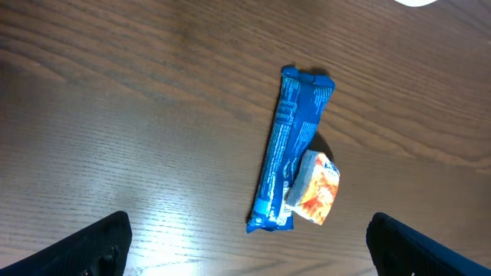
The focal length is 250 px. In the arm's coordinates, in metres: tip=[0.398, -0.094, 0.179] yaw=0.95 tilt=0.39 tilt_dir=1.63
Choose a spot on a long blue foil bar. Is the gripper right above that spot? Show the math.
Long blue foil bar: pixel (308, 88)
Spot straight below the gripper: (193, 134)
Gap right in the image ≈ 0.121 m
Gap up in the image ≈ 0.051 m
Image right, in the arm's axes = (cos(yaw), sin(yaw)) = (cos(0.95), sin(0.95)) = (0.582, 0.813)
Image up, in the arm's axes = (-sin(yaw), cos(yaw)) = (-0.813, 0.582)
Move = gap right × image right + gap up × image up = 0.121 × (0.582, 0.813) + 0.051 × (-0.813, 0.582) = (0.029, 0.128) m
Target = tip + move = (0.398, -0.094) + (0.029, 0.128) = (0.427, 0.034) m
Distance to move = √(0.029² + 0.128²) = 0.131 m
Lined up (within 0.02 m)? 0.131 ≥ 0.02, so no
